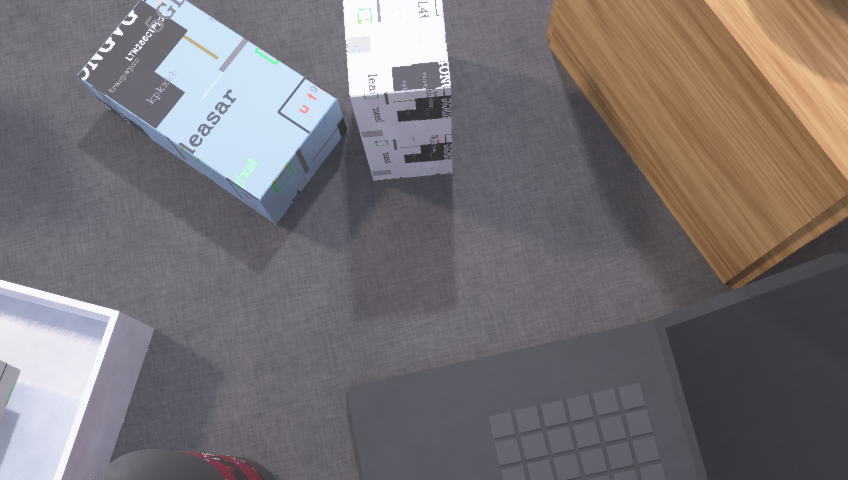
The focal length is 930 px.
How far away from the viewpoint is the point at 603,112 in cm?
72.0

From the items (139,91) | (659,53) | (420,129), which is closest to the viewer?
(659,53)

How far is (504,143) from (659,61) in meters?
0.172

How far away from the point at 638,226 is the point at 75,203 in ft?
1.432

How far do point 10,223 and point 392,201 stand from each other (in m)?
0.299

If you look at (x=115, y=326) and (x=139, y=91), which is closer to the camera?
(x=115, y=326)

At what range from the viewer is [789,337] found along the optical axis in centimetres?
57.7

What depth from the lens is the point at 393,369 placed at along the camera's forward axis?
27.05 inches

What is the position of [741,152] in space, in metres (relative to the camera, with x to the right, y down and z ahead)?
(0.188, -0.052, 0.552)

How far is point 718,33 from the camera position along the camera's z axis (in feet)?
1.640

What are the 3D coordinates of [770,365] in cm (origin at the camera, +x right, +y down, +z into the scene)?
(22.0, 8.0, 59.1)

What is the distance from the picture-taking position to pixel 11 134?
0.744 meters

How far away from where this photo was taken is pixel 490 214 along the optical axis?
28.11 inches

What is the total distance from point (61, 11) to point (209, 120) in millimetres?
203

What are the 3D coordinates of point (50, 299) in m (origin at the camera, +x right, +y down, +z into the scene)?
(-0.254, 0.040, 0.632)

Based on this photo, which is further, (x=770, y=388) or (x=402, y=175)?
(x=402, y=175)

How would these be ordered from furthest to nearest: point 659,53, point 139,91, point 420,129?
point 139,91
point 420,129
point 659,53

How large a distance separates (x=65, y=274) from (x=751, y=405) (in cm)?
50.7

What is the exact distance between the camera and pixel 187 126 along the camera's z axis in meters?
0.672

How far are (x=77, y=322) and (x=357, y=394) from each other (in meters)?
0.221

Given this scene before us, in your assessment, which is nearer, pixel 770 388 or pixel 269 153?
pixel 770 388

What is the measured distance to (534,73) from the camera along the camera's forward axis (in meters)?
0.742

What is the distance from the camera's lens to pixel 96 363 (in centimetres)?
62.0
